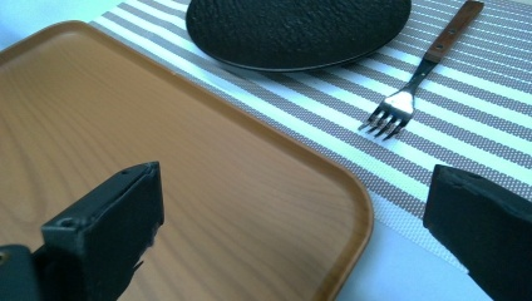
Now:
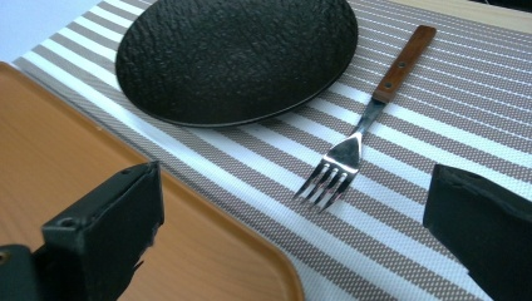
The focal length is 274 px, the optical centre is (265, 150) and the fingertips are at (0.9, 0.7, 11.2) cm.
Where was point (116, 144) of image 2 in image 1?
[189, 89]
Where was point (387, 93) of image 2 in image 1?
[439, 53]
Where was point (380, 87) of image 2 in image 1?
[432, 48]
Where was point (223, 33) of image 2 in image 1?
[280, 3]
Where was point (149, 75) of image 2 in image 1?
[216, 34]
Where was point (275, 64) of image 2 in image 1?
[331, 29]
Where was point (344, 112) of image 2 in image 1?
[396, 71]
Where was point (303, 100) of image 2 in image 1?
[361, 54]
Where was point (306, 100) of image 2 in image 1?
[364, 55]
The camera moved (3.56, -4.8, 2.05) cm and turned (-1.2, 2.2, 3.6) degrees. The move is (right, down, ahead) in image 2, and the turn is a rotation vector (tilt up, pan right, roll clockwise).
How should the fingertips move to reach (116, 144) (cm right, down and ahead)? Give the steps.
Same point in image 1: (189, 89)
Lens distortion: small
Without the rotation = (189, 89) rotated by (1.2, -2.2, -3.6) degrees = (173, 88)
Disparity in x = 173 - 116 = 57 px
Pixels from centre = 173 - 265 = -92 px
Depth = (focal length * move right - pixels from centre * move ahead) / disparity = (274 * 3.56 - (-92) * 2.05) / 57 = (975.44 - (-188.6)) / 57 = 1164.04 / 57 = 20.4 cm
Right of the camera = (x - centre x) * depth / focal length = (116 - 265) * 20.4 / 274 = -11.1 cm
Down from the camera = (y - centre y) * depth / focal length = (144 - 150) * 20.4 / 274 = -0.4 cm
Offset = (right, down, depth) - fingertips = (-11.1, -0.4, 20.4) - (0.9, 0.7, 11.2) = (-12.0, -1.1, 9.2) cm
Is that point where the fingertips would close? no
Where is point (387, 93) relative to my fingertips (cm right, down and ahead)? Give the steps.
Same point in image 1: (439, 53)
Lens distortion: small
Without the rotation = (439, 53) rotated by (1.2, -2.2, -3.6) degrees = (419, 39)
Disparity in y = 39 - 93 = -54 px
Pixels from centre = 39 - 150 = -111 px
Depth = (focal length * move down - pixels from centre * move ahead) / disparity = (274 * (-4.8) - (-111) * 2.05) / (-54) = (-1315.2 - (-227.55)) / (-54) = -1087.65 / (-54) = 20.1 cm
Right of the camera = (x - centre x) * depth / focal length = (387 - 265) * 20.1 / 274 = 8.9 cm
Down from the camera = (y - centre y) * depth / focal length = (93 - 150) * 20.1 / 274 = -4.2 cm
Offset = (right, down, depth) - fingertips = (8.9, -4.2, 20.1) - (0.9, 0.7, 11.2) = (8.0, -4.9, 8.9) cm
Is that point where the fingertips would close? no
